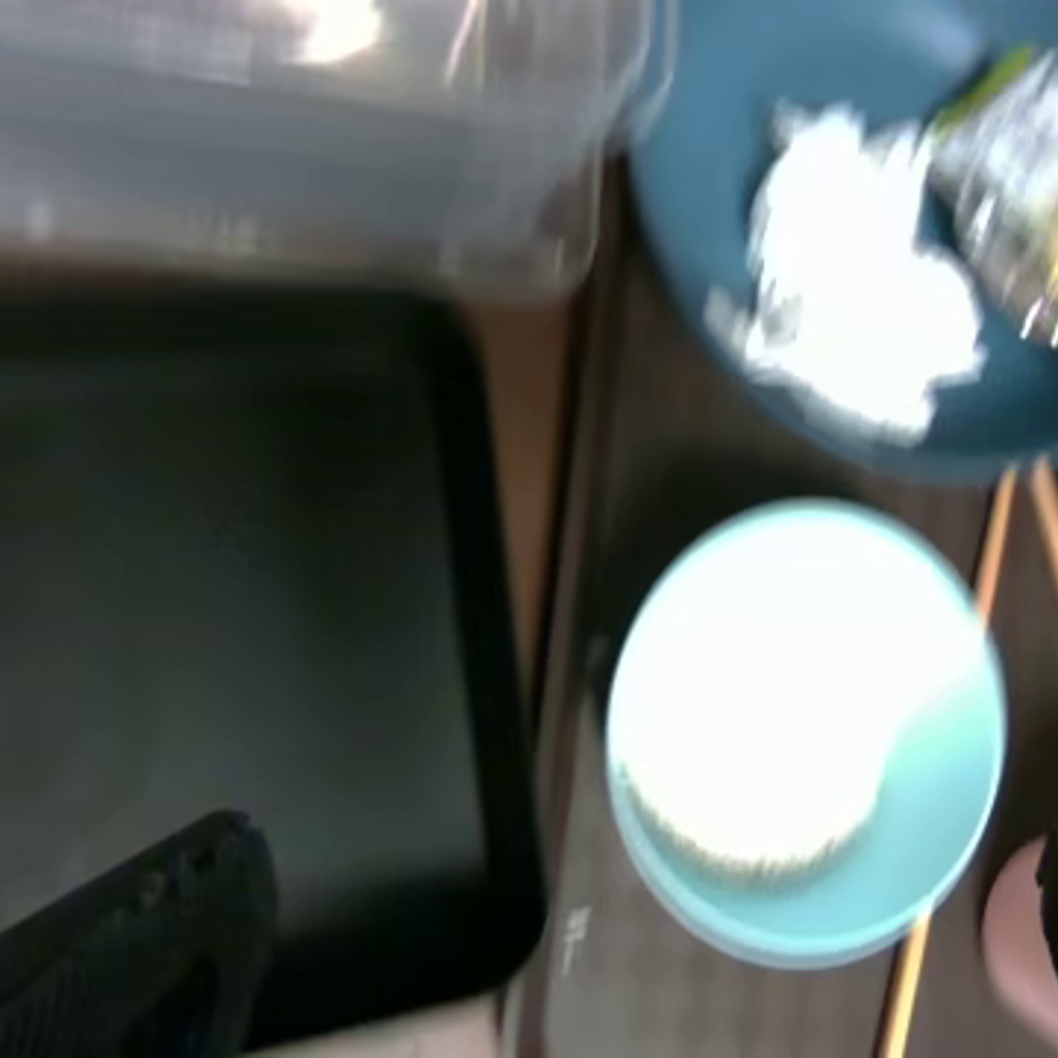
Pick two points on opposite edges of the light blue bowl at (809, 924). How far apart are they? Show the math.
Actual size ≈ 12.7 cm
Edges: (805, 501), (805, 968)
Size in the image = 968 − 501 = 467 px
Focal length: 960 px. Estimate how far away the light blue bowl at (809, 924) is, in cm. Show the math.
Distance = focal length × actual size ÷ size in the image = 960 × 12.7 ÷ 467 = 26.1 cm
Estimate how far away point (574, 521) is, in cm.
29.3
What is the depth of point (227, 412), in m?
0.266
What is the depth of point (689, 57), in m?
0.299
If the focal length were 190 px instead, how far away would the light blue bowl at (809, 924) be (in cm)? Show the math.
Distance = focal length × actual size ÷ size in the image = 190 × 12.7 ÷ 467 = 5.2 cm
